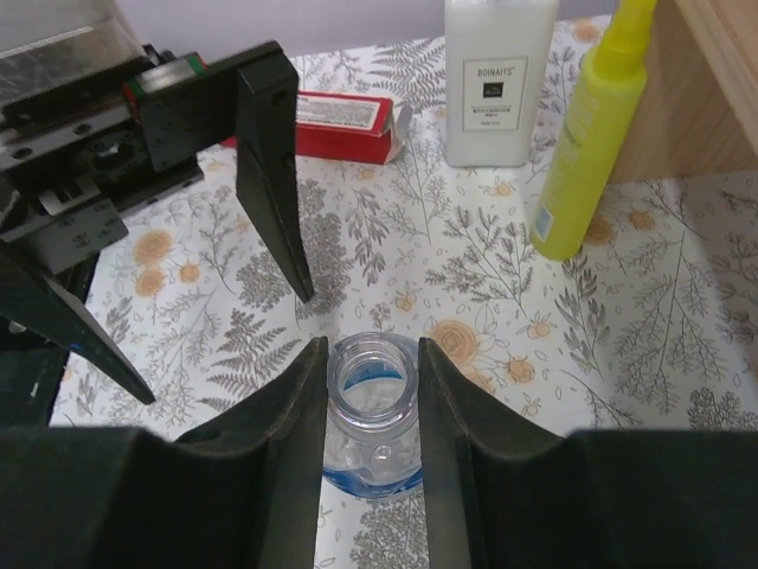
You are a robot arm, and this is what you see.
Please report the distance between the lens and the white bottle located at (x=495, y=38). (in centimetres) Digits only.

32.1

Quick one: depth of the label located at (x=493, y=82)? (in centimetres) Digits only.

35.3

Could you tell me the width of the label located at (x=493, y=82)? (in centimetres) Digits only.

4.6

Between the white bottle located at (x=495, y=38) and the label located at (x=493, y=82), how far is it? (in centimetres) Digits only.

3.6

